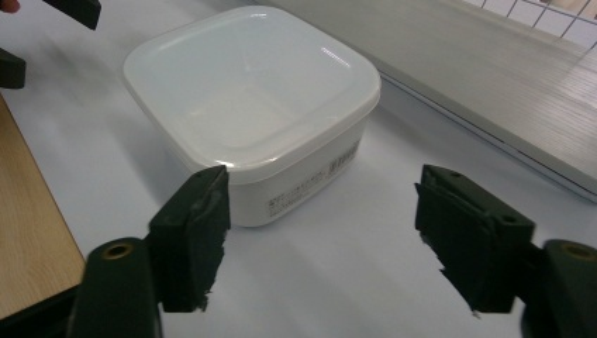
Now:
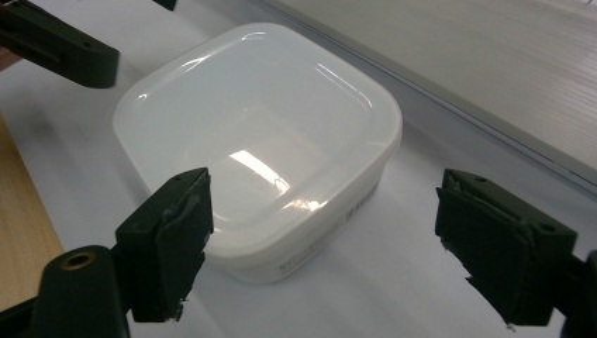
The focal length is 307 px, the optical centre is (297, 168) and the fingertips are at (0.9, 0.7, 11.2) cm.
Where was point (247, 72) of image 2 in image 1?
[249, 42]
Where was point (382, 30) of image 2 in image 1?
[364, 32]
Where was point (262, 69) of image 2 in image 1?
[262, 40]
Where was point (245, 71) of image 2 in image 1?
[247, 40]
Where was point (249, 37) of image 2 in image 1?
[252, 16]
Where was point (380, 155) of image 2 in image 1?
[363, 105]
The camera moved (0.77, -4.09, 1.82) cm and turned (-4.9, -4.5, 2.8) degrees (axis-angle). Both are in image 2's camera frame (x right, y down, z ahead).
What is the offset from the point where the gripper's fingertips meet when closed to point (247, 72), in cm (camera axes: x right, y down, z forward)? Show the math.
Match in image 1: (249, 42)
Lens distortion: small
With the camera's turn undone = (249, 42) rotated by (4.9, 4.5, -2.8) degrees = (265, 14)
Parallax in y = 14 - 72 = -58 px
Pixels from centre = 14 - 168 = -154 px
Depth = (focal length · move down - pixels from centre · move ahead) / parallax = (307 · (-4.09) - (-154) · 1.82) / (-58) = (-1255.63 - (-280.28)) / (-58) = -975.35 / (-58) = 16.8 cm
Right of the camera = (x - centre x) · depth / focal length = (247 - 297) · 16.8 / 307 = -2.7 cm
Down from the camera = (y - centre y) · depth / focal length = (72 - 168) · 16.8 / 307 = -5.3 cm
From the fingertips = (right, down, depth) - fingertips = (-2.7, -5.3, 16.8) - (0.9, 0.7, 11.2) = (-3.6, -6.0, 5.6) cm
Between the fingers? no
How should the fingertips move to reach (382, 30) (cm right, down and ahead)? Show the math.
Match in image 1: (364, 32)
Lens distortion: small
With the camera's turn undone = (364, 32) rotated by (4.9, 4.5, -2.8) degrees = (385, -8)
Parallax in y = -8 - 30 = -38 px
Pixels from centre = -8 - 168 = -176 px
Depth = (focal length · move down - pixels from centre · move ahead) / parallax = (307 · (-4.09) - (-176) · 1.82) / (-38) = (-1255.63 - (-320.32)) / (-38) = -935.31 / (-38) = 24.6 cm
Right of the camera = (x - centre x) · depth / focal length = (382 - 297) · 24.6 / 307 = 6.8 cm
Down from the camera = (y - centre y) · depth / focal length = (30 - 168) · 24.6 / 307 = -11.1 cm
From the fingertips = (right, down, depth) - fingertips = (6.8, -11.1, 24.6) - (0.9, 0.7, 11.2) = (5.9, -11.8, 13.4) cm
Between the fingers? no
